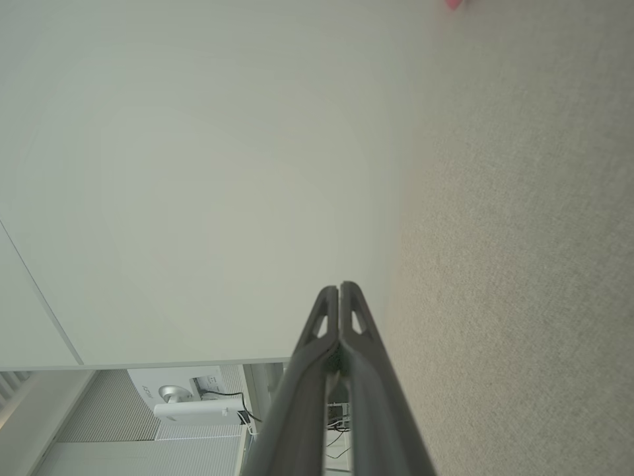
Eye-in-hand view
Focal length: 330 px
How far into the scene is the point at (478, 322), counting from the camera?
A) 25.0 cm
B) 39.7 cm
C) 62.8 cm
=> A
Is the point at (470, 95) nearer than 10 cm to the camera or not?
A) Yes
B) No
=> B
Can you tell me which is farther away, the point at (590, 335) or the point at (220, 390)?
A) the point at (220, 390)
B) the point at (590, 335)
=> A
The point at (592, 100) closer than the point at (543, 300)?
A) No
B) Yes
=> B
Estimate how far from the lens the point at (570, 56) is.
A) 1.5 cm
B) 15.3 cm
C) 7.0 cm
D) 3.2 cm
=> B
